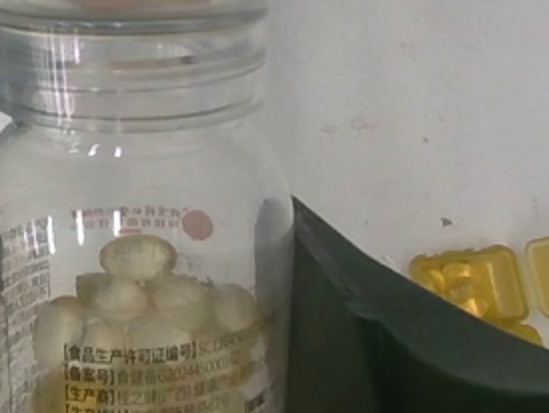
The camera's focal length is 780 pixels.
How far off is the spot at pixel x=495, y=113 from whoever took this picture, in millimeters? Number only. 349
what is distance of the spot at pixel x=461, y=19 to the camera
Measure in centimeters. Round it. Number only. 36
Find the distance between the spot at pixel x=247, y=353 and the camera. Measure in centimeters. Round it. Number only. 11
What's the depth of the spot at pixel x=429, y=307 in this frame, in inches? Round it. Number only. 4
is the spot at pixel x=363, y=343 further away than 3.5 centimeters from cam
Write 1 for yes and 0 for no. 1
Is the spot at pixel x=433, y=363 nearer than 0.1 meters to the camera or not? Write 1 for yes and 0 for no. 1
